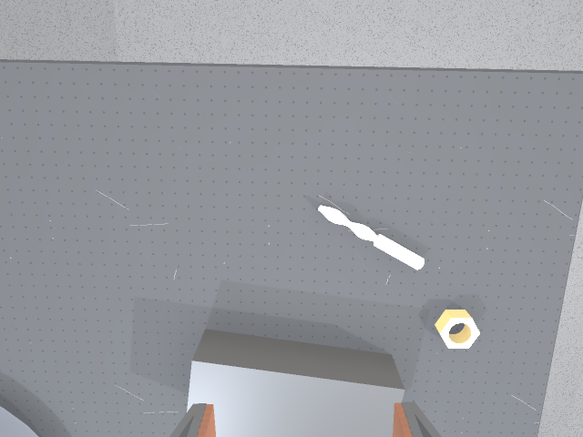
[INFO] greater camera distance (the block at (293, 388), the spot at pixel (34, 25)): the spot at pixel (34, 25)
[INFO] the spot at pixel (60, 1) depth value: 98.8 cm
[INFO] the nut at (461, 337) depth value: 33.5 cm
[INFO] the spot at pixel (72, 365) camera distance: 35.3 cm
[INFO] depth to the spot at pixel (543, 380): 35.0 cm
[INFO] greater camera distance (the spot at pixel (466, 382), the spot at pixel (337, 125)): the spot at pixel (466, 382)
